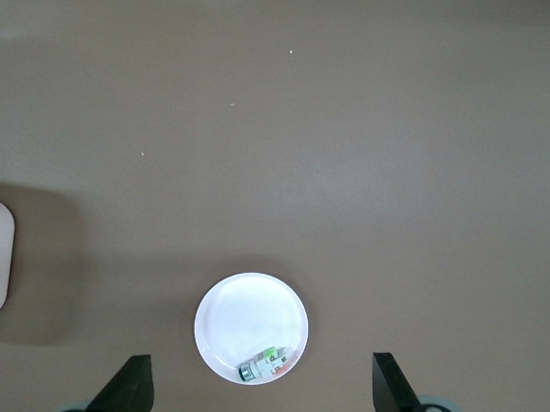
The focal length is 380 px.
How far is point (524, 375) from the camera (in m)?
0.640
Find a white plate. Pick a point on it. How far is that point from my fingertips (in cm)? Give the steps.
Where the fingertips would meet: pixel (262, 361), depth: about 16.4 cm
White plate: pixel (236, 315), depth: about 62.0 cm
Forward = object depth - fingertip depth = 62.0 - 16.4 = 45.6 cm
Right of the fingertips: about -7.2 cm
Down from the fingertips: about 9.1 cm
Total distance = sqrt(forward^2 + right^2 + down^2) = sqrt(45.6^2 + (-7.2)^2 + 9.1^2) = 47.1 cm
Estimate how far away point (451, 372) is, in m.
0.637
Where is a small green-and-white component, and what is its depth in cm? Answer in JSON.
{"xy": [265, 363], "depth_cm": 59.8}
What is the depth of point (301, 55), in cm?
61.5
